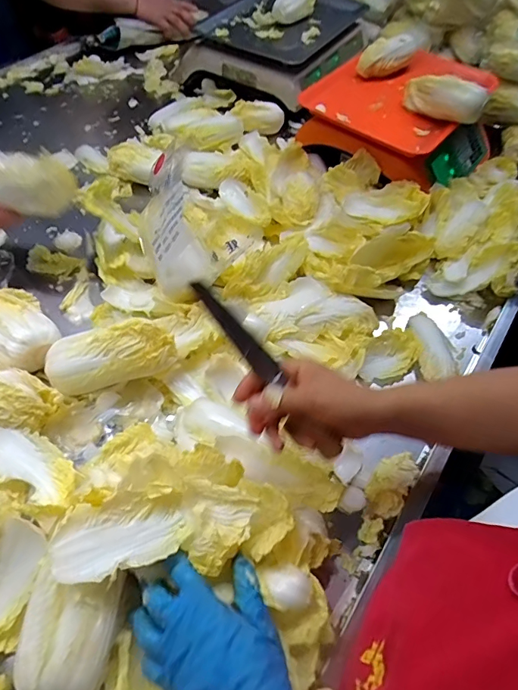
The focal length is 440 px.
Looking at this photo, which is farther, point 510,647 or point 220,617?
point 220,617

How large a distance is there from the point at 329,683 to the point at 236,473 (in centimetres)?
19.1

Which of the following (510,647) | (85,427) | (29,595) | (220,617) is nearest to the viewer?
(510,647)

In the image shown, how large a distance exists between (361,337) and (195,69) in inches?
25.34

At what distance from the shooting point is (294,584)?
37.6 centimetres

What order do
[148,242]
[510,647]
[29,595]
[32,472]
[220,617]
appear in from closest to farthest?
1. [510,647]
2. [220,617]
3. [29,595]
4. [32,472]
5. [148,242]

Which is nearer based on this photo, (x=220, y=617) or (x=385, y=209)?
(x=220, y=617)

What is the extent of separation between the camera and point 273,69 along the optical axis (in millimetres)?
754

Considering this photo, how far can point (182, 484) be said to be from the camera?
0.383 meters

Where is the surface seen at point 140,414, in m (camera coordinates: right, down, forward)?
(-0.135, 0.080, 0.498)

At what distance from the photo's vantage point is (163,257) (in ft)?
1.762

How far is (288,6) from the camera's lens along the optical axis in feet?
2.668

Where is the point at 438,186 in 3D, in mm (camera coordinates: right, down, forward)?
(259, -230, 631)

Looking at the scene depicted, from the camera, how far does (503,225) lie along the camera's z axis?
619mm

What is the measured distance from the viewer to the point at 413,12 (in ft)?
2.587

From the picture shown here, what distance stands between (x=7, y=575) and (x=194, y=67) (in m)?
0.866

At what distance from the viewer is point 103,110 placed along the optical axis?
84.3cm

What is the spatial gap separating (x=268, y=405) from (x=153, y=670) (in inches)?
8.94

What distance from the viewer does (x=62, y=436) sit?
47.7cm

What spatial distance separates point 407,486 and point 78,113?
0.871 m

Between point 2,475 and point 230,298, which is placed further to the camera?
point 230,298

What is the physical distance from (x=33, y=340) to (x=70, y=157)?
40.4cm

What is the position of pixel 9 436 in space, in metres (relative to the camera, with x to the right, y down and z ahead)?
(-0.248, 0.092, 0.434)
